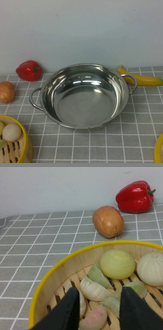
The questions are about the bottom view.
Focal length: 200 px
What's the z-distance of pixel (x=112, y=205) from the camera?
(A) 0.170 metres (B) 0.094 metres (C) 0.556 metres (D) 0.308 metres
C

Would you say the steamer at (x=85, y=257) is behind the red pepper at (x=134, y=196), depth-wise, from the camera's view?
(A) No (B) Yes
A

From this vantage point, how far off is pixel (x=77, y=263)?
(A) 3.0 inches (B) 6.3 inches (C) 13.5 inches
C

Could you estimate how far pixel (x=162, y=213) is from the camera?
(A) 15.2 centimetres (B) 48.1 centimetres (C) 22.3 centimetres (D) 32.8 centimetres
B

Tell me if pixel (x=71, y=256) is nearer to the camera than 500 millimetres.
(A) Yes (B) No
A

